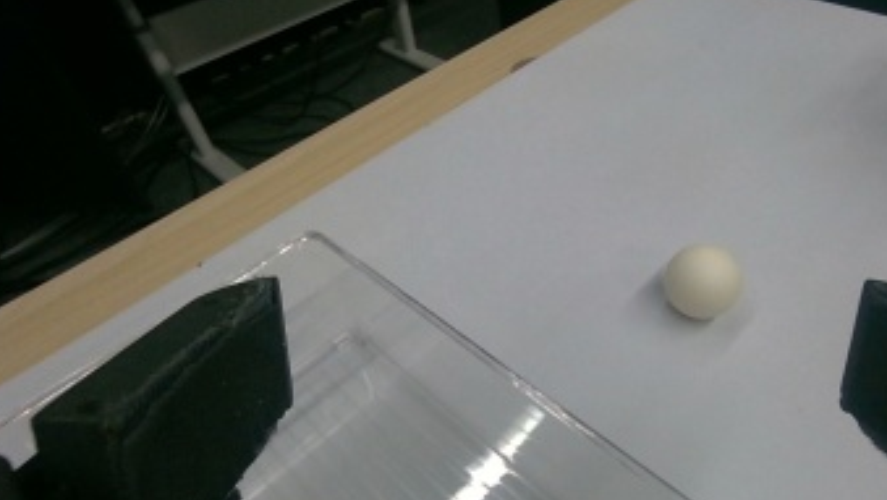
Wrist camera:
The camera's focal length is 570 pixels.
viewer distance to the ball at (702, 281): 29 centimeters
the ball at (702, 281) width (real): 4 centimeters
